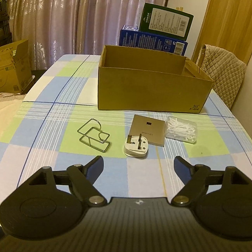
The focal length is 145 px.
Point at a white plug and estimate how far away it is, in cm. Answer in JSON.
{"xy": [136, 146], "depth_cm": 29.9}
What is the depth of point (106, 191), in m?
0.234
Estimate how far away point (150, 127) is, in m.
0.367
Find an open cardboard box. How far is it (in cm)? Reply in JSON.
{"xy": [152, 91], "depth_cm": 37.8}
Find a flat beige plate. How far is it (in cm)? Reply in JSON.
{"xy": [148, 130], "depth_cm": 35.9}
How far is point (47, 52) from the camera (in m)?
1.304
